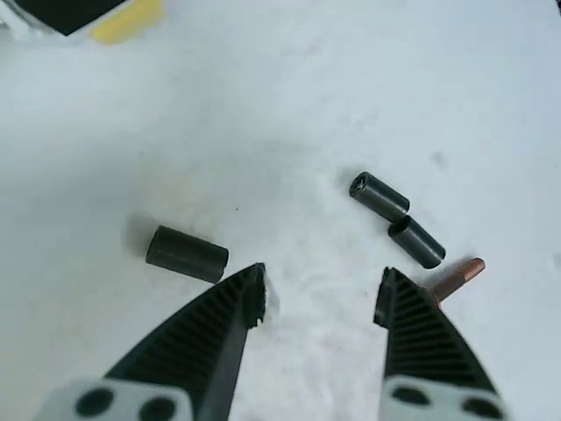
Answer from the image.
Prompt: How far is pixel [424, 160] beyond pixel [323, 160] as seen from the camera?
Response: 3.9 centimeters more distance.

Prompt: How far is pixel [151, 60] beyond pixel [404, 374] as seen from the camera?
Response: 11.3 centimeters more distance.

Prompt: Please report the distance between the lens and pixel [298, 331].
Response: It's about 20.4 centimeters away.

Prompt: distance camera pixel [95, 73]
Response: About 18.2 centimeters.

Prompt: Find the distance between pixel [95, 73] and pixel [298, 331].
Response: ~15.8 centimeters

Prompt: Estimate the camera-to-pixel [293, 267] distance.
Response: Close to 20.9 centimeters.

